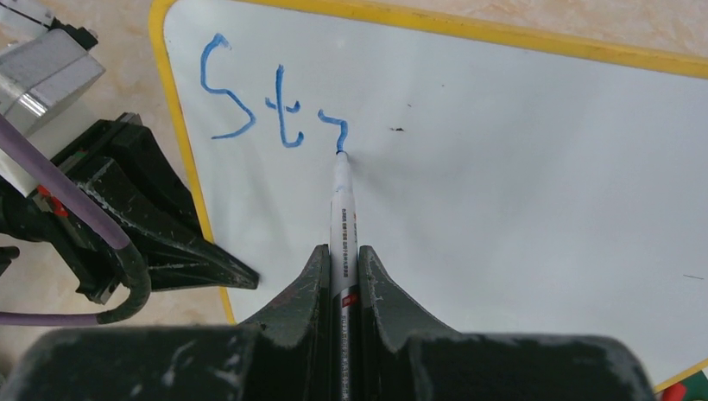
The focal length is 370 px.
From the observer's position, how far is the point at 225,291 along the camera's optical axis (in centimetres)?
28.2

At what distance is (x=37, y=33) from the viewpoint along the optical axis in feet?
0.552

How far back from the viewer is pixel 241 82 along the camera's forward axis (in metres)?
0.161

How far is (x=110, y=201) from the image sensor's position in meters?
0.199

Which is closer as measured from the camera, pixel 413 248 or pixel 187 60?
pixel 187 60

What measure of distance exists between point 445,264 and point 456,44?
131mm

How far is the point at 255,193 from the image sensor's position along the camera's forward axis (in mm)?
206

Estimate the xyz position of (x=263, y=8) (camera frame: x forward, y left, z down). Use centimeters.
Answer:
(13.8, 3.3, -7.1)

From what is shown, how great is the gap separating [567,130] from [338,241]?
0.107 m

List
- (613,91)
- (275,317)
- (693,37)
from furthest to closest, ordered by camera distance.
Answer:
(693,37)
(613,91)
(275,317)

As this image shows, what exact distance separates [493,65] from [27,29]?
200 mm

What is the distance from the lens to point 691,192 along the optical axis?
0.165m

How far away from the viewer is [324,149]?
17.9 cm

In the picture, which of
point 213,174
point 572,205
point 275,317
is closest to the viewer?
point 275,317

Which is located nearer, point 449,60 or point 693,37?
point 449,60

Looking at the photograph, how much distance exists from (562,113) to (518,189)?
0.138ft

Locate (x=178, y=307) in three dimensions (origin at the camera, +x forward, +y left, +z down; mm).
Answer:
(349, 164, 100)

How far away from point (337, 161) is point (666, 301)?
21.4cm

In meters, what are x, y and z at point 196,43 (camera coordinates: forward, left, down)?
(0.151, 0.064, -0.064)

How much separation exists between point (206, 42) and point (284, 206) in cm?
9.2

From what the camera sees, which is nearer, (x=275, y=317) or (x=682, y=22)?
(x=275, y=317)

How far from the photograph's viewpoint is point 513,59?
0.451 feet

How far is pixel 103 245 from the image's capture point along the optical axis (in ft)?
0.708
